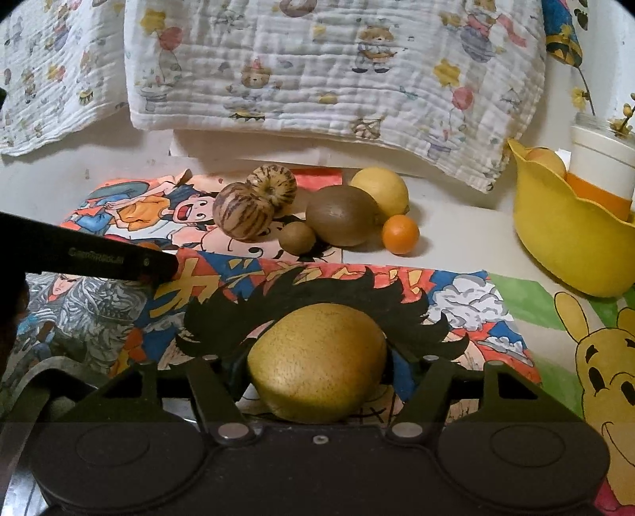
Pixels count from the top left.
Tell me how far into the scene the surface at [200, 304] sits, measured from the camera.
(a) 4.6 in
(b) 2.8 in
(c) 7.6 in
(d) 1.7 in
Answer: c
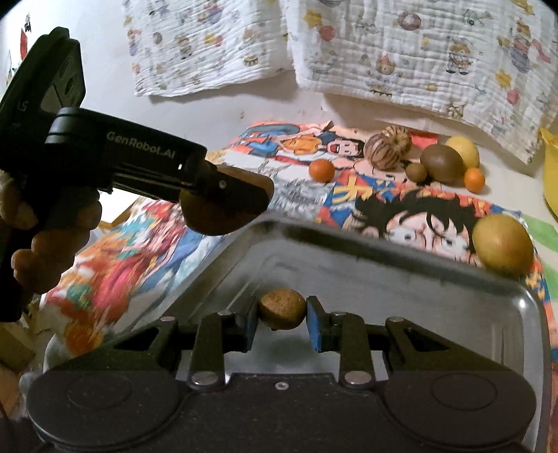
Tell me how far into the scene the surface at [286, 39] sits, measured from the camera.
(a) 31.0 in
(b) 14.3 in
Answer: b
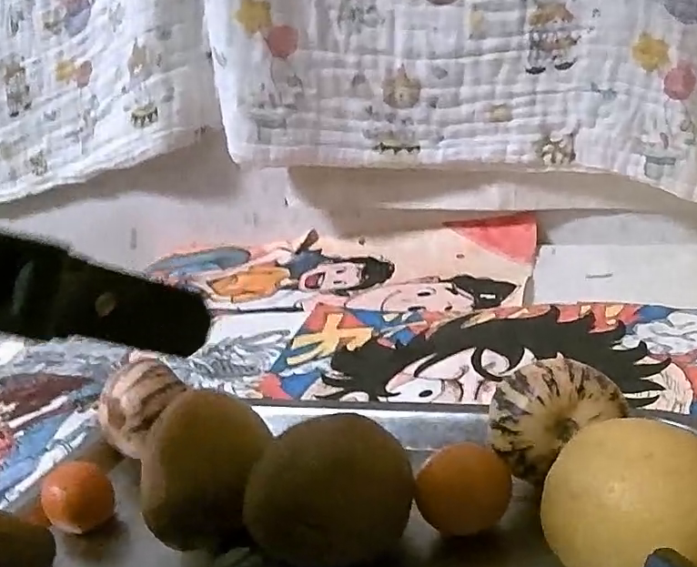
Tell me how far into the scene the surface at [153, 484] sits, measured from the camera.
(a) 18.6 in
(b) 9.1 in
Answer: b
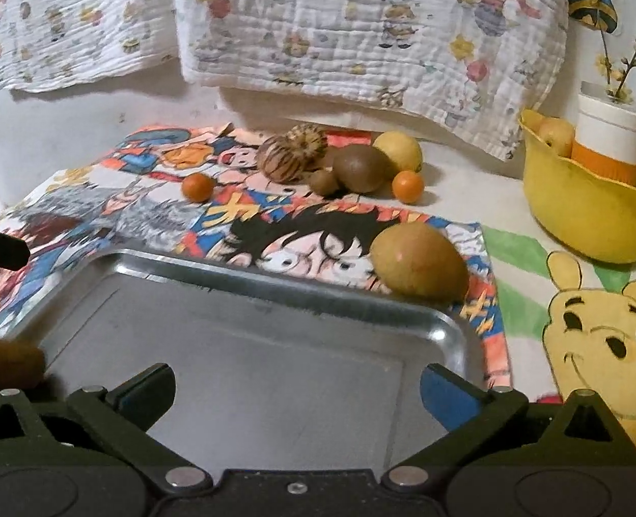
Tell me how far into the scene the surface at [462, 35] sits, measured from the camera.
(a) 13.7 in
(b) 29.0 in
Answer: a
